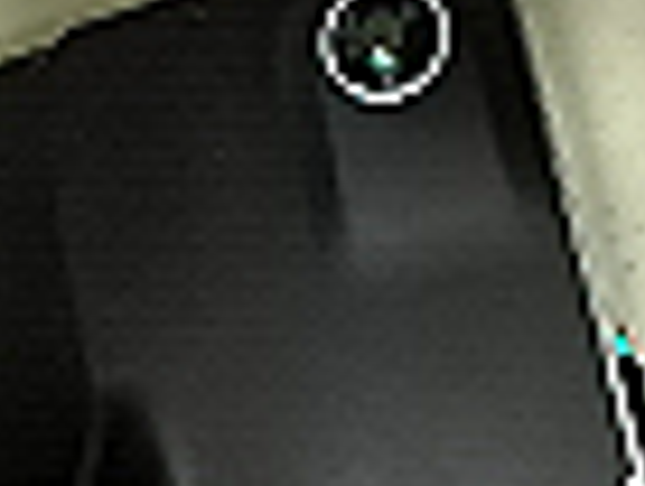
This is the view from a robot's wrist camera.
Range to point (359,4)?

The camera is 35.9 centimetres from point (359,4).

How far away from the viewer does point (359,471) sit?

Maybe 36.0 centimetres.

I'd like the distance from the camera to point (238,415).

I'd estimate 37.1 centimetres.

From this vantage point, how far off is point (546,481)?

I'd estimate 34.4 centimetres.

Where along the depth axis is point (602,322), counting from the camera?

34.5 centimetres or so.

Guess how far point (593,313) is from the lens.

It's roughly 34.4 centimetres from the lens.

